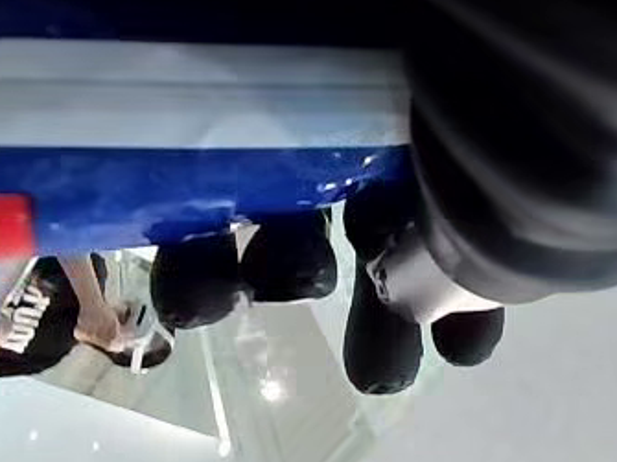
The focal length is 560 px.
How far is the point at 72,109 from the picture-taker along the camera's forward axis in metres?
0.067

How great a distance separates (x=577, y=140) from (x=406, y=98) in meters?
0.027

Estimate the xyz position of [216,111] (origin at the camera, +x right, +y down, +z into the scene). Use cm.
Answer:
(-1.2, -1.6, 7.8)

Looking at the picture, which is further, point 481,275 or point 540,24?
point 481,275

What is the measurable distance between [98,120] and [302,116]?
2.6cm

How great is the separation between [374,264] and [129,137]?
0.173 feet

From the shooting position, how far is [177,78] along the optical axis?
73 millimetres

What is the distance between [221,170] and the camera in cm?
8.5

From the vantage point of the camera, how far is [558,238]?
0.070 m

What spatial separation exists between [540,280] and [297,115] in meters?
0.043

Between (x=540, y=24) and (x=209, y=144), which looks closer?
(x=540, y=24)

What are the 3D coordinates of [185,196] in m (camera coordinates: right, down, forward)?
(-0.018, -0.005, 0.085)

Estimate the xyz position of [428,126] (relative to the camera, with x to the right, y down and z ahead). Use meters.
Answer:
(0.016, -0.014, 0.074)

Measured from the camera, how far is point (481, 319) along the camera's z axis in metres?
0.134

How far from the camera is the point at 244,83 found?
77 mm

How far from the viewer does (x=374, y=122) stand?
8.3 cm

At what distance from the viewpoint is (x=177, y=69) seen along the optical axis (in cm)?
7.3

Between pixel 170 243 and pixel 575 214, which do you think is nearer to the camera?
pixel 575 214

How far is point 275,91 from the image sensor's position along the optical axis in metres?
0.078

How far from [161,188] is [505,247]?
1.94 inches

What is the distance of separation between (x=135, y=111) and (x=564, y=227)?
5.6 centimetres
